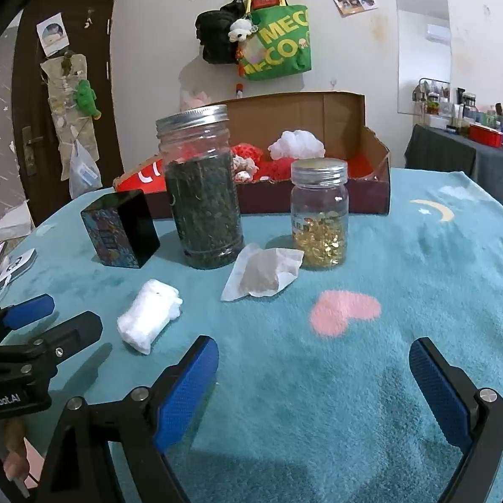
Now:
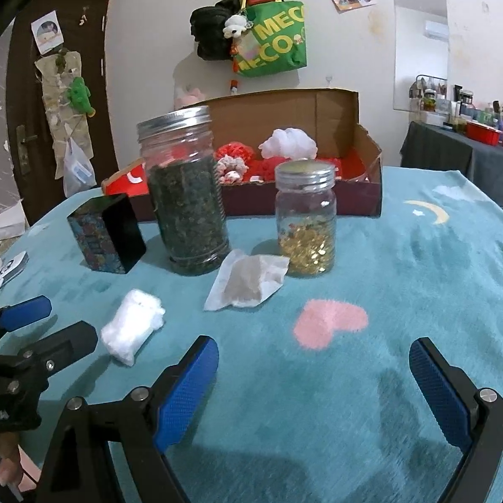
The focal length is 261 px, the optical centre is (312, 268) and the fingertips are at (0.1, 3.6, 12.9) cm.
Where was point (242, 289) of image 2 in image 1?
[258, 281]
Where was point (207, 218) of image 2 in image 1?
[224, 213]
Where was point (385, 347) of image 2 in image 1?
[398, 333]
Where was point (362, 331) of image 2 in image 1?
[376, 319]
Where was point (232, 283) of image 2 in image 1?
[248, 275]
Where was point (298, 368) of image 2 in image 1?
[316, 354]
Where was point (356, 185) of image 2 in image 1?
[365, 183]
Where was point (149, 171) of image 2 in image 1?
[166, 166]
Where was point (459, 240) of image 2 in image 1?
[464, 237]
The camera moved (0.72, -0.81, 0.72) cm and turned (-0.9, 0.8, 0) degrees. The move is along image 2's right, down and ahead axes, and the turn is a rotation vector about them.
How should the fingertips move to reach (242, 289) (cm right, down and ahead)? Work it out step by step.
In image 1: (258, 281)
Lens distortion: too large to triangulate
Depth ≈ 16.9 cm
Right of the camera ≈ -4.7 cm
Down from the camera ≈ 1.4 cm
From the fingertips = (right, down, depth) - fingertips = (-4.7, 1.4, 16.9) - (0.1, 3.6, 12.9) = (-4.8, -2.2, 4.0) cm
Would closing now pinch that exact spot? no
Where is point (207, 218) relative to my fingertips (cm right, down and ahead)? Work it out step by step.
In image 1: (224, 213)
Lens distortion: too large to triangulate
Depth ≈ 18.1 cm
Right of the camera ≈ -7.8 cm
Down from the camera ≈ -3.7 cm
From the fingertips = (right, down, depth) - fingertips = (-7.8, -3.7, 18.1) - (0.1, 3.6, 12.9) = (-7.9, -7.3, 5.2) cm
Would closing now pinch that exact spot? no
